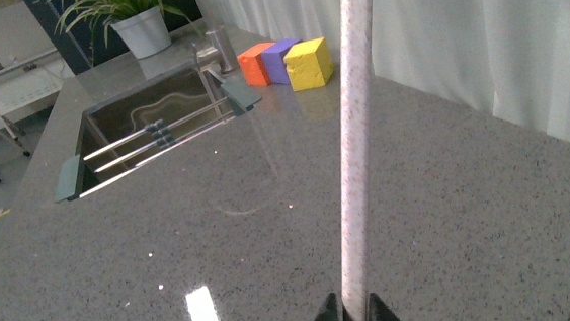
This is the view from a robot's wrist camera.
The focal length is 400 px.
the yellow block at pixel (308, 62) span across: 7.4 cm
